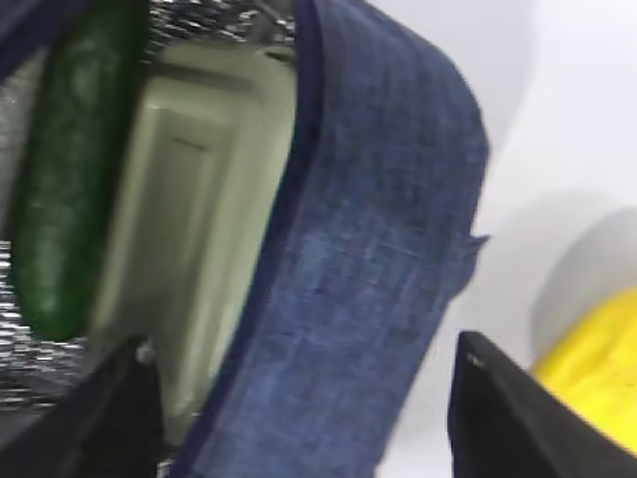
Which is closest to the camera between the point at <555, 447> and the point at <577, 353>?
the point at <555, 447>
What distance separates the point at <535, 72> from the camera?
26.5 cm
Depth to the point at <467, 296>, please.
28.4 cm
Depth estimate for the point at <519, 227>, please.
27.0 cm
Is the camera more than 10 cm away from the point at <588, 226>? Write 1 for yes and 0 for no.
1
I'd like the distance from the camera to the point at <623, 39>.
24.7 cm
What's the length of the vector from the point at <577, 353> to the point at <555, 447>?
15.0 cm
